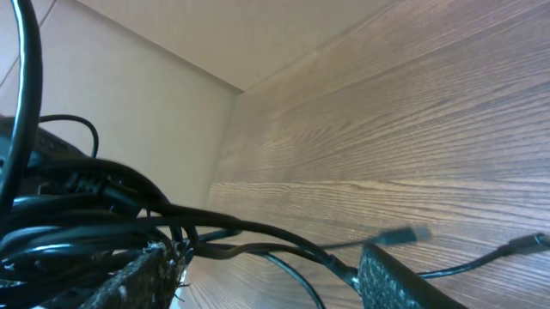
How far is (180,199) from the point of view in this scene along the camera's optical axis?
1.00 m

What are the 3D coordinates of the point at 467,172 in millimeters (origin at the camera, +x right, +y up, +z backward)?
(239, -23, -340)

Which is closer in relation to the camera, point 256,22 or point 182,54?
point 256,22

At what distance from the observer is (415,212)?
0.38 meters

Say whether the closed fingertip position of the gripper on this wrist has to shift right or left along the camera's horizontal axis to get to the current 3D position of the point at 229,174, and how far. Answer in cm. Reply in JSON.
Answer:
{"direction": "left", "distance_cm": 14.4}

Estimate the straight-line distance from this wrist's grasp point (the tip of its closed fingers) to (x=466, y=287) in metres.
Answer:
0.32

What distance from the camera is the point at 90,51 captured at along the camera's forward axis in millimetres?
915

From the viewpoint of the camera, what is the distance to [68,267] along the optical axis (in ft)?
0.46

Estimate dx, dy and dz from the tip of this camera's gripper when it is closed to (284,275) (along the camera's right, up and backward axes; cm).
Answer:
(2.4, -20.5, -45.4)

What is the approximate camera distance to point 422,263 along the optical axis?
1.141 feet

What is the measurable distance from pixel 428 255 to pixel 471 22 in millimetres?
337

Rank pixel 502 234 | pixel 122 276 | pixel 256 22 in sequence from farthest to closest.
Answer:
pixel 256 22 → pixel 502 234 → pixel 122 276

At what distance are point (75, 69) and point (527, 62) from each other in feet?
3.61

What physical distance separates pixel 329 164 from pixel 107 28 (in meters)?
0.90

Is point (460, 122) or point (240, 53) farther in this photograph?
point (240, 53)

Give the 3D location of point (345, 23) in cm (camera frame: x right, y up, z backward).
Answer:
(16.8, 30.2, -64.8)

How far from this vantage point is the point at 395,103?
1.534 feet

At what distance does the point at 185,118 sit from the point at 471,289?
0.96 metres

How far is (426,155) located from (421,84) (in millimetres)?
123

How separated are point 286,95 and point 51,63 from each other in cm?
73.9

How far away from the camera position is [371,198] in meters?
0.44

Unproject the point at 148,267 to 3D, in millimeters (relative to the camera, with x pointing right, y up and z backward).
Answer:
(-33, -30, -73)

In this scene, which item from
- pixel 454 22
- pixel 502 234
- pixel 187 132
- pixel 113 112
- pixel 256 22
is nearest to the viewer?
pixel 502 234

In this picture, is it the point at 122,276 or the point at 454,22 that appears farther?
the point at 454,22

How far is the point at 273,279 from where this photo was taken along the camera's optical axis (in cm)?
57.4

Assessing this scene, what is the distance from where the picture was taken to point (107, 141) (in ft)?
3.00

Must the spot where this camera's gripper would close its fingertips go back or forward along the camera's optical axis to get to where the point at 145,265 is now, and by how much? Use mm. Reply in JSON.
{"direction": "back", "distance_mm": 22}
